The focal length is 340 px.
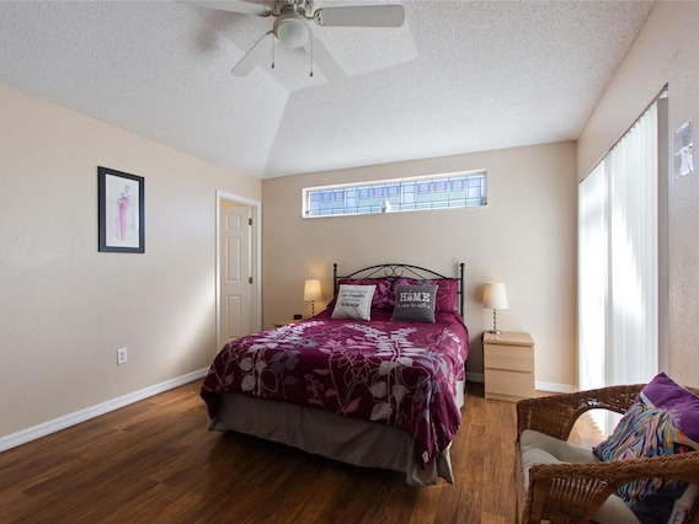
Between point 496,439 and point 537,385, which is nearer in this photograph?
point 496,439

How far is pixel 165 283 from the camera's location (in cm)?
339

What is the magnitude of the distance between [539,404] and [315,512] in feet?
3.96

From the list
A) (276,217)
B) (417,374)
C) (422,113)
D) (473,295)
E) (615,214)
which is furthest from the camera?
(276,217)

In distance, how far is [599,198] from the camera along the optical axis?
2585 mm

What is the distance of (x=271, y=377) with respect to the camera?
217cm

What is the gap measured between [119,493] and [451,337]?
7.70 feet

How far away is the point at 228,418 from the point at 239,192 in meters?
2.93

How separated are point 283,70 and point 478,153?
2.29 m

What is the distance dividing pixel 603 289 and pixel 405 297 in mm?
1571

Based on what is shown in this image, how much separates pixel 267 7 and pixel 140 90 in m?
1.48

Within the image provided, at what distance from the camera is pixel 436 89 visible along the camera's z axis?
8.82 ft

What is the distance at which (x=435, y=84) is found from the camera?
2.63 m

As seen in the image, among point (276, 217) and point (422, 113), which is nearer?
point (422, 113)

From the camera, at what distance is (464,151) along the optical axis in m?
3.79

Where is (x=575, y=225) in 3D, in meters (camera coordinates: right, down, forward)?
(2.21, -0.36, 3.42)

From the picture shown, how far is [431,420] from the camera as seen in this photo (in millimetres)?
1801

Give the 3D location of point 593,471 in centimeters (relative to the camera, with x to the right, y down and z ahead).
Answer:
(71, 61, 101)

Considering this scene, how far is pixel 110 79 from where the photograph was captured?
2.40 metres

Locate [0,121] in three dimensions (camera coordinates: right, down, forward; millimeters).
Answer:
(-2403, -969, 2191)

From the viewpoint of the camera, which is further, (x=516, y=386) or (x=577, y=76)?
(x=516, y=386)

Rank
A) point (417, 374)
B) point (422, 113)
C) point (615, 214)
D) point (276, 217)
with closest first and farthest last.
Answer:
point (417, 374) → point (615, 214) → point (422, 113) → point (276, 217)

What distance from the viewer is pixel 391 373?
192cm
